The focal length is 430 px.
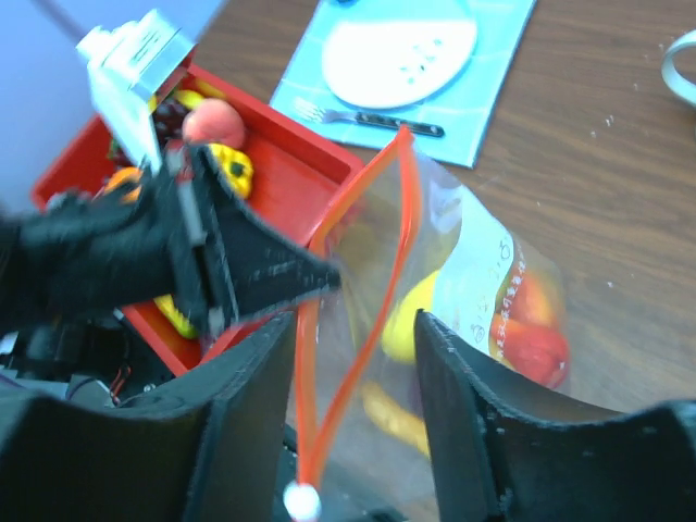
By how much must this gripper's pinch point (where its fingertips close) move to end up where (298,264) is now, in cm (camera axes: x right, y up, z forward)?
(-3.4, 2.0, 11.4)

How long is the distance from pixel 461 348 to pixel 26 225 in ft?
0.66

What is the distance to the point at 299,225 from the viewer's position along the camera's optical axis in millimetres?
531

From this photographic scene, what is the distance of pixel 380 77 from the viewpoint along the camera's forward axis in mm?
558

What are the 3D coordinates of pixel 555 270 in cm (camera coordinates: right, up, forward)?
(19.6, -0.2, 42.2)

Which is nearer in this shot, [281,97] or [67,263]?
[67,263]

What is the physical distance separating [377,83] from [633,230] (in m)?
0.35

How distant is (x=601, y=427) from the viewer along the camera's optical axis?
0.04 m

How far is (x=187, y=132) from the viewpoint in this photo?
552 millimetres

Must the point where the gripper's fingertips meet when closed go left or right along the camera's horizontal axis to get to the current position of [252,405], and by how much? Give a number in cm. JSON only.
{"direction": "left", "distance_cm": 2.1}

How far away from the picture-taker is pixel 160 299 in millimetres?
223

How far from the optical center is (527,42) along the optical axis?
0.52 meters

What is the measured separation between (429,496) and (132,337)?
40.9cm

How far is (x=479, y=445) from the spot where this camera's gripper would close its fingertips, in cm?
8.3

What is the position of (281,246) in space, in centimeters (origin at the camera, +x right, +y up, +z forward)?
(-4.5, 1.3, 25.6)

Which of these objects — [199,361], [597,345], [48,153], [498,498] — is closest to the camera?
[498,498]

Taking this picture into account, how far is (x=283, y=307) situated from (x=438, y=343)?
0.530 ft

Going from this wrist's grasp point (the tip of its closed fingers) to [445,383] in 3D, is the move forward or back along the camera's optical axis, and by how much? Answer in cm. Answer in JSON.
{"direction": "back", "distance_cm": 5.3}

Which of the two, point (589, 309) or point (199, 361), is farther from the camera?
point (199, 361)

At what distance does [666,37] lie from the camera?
0.46 meters

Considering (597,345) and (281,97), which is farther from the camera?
(281,97)

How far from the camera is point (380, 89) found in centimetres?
55.0

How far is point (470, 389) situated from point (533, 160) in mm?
442

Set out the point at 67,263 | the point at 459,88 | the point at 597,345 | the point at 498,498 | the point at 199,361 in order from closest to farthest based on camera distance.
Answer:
the point at 498,498 < the point at 67,263 < the point at 597,345 < the point at 199,361 < the point at 459,88

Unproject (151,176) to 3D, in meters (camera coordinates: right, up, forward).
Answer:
(-0.097, 0.043, 0.202)

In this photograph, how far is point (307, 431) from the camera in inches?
9.44

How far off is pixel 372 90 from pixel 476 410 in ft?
1.78
